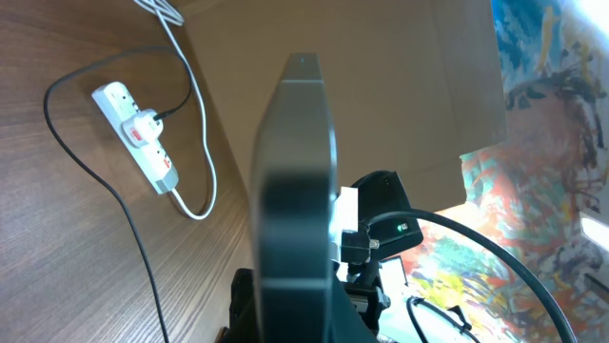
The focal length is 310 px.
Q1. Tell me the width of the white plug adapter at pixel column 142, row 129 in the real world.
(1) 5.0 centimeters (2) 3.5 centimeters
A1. 1

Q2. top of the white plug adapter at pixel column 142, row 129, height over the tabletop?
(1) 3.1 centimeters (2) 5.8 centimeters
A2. 2

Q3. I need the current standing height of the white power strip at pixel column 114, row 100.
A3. 2.8 centimeters

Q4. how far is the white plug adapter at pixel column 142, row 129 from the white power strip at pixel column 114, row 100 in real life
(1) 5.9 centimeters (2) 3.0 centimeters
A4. 1

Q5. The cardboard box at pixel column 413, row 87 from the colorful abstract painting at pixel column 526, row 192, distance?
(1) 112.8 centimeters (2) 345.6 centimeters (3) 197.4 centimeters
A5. 3

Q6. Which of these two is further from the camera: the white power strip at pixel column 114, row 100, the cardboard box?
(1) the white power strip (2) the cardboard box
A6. 2

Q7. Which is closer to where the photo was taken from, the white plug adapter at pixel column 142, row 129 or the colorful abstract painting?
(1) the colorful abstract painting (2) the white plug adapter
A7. 2

